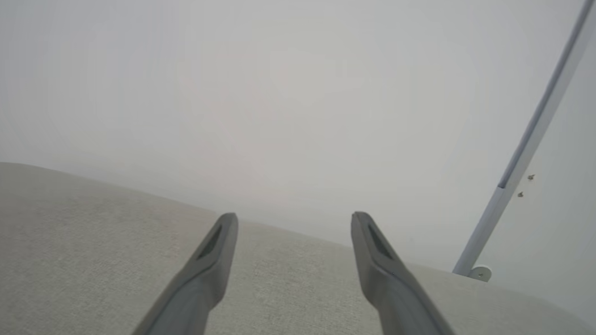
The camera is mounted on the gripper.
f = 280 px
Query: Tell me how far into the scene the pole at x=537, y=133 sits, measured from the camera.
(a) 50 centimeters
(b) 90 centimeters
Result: (a)
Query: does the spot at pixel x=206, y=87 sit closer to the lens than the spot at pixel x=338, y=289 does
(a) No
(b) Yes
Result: (a)
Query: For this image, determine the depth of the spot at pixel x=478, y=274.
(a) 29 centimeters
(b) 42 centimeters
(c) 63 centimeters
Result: (c)
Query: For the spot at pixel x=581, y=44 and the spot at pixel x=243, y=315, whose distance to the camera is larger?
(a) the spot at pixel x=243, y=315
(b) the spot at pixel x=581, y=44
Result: (b)
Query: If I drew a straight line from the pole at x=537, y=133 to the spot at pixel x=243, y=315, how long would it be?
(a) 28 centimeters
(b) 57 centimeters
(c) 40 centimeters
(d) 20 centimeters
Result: (b)
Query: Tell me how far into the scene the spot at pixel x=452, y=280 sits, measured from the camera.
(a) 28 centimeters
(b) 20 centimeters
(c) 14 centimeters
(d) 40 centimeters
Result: (d)
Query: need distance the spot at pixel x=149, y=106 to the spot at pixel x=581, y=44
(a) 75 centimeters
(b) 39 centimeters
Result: (a)
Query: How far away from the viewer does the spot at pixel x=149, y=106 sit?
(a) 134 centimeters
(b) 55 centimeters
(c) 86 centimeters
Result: (b)
